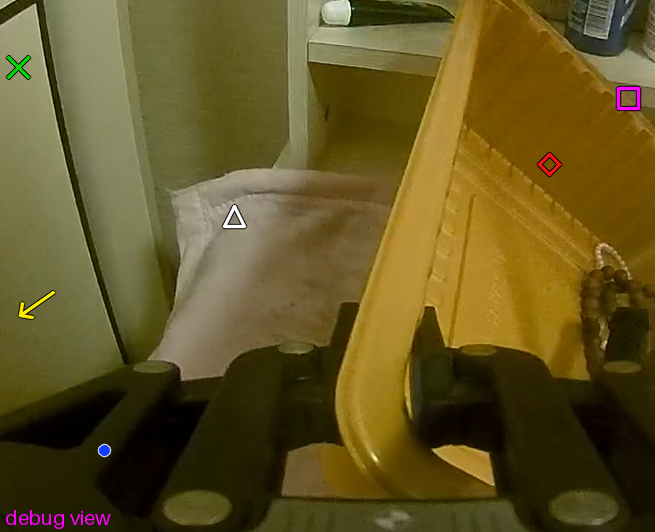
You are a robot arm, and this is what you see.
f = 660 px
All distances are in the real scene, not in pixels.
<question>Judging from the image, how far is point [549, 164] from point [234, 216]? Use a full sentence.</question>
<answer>The vector from point [549, 164] to point [234, 216] has a length of 18.3 centimeters.</answer>
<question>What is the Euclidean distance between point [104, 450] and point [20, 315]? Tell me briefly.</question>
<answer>From point [104, 450] to point [20, 315] it is 47.0 centimeters.</answer>
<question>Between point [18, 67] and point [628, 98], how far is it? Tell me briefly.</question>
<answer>The estimated distance from point [18, 67] to point [628, 98] is 40.7 centimeters.</answer>
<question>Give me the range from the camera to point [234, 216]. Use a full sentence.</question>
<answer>In this image, the depth of point [234, 216] is roughly 39.0 centimeters.</answer>
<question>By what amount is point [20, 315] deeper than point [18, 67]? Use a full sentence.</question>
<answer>Point [20, 315] is more remote from the camera than point [18, 67] by 6.8 centimeters.</answer>
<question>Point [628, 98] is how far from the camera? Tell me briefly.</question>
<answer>Looking through the camera, point [628, 98] is about 33.7 centimeters away.</answer>
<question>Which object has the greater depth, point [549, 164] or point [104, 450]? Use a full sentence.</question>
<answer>As for point [549, 164] and point [104, 450], the farther away is point [549, 164].</answer>
